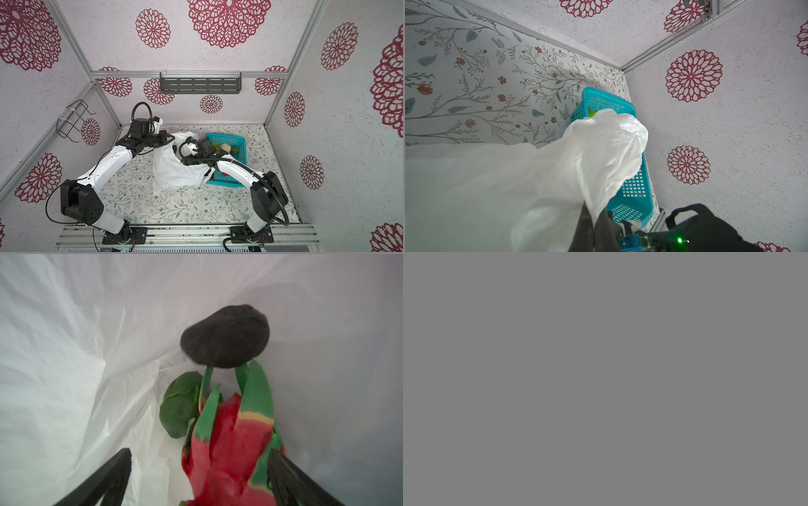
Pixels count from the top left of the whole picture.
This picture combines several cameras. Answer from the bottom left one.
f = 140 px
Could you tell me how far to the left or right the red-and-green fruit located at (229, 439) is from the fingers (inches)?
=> Just about 1.0in right.
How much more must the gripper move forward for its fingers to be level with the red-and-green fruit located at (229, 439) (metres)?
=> The red-and-green fruit located at (229, 439): 0.023m.
